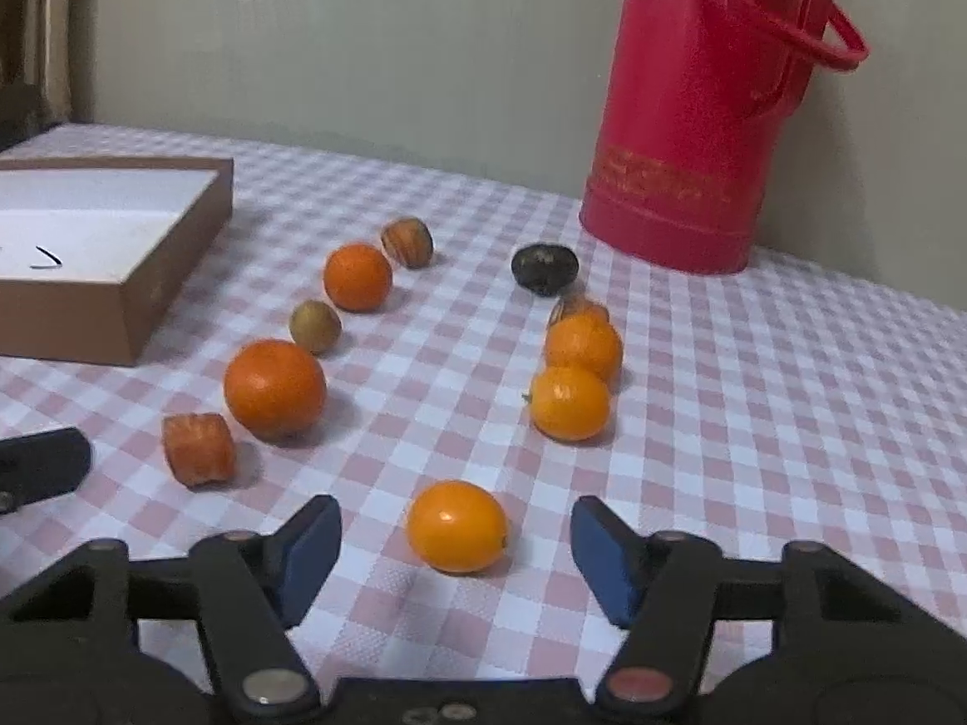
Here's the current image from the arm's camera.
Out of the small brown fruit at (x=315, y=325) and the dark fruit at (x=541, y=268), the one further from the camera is the dark fruit.
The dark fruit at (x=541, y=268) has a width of 4 cm.
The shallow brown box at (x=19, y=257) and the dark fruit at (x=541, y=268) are 36 cm apart.
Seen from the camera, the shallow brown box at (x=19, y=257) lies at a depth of 34 cm.
